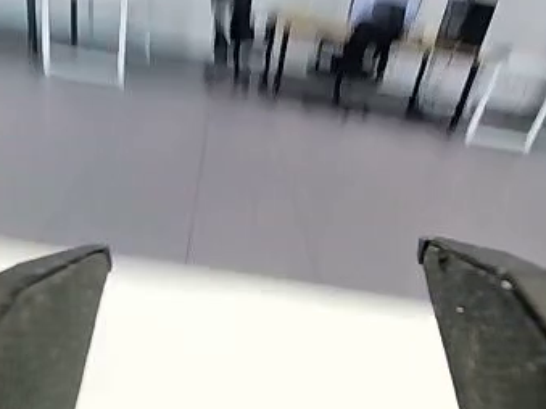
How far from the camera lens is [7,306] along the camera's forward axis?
68 mm

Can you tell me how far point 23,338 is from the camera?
2.78 inches

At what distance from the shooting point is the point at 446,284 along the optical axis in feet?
0.296

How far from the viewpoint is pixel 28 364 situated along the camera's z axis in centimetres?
7.2

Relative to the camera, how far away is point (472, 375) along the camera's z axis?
80 millimetres

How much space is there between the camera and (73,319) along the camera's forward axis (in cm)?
8.7

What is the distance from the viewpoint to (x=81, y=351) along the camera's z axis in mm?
91

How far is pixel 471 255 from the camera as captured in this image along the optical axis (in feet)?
0.272
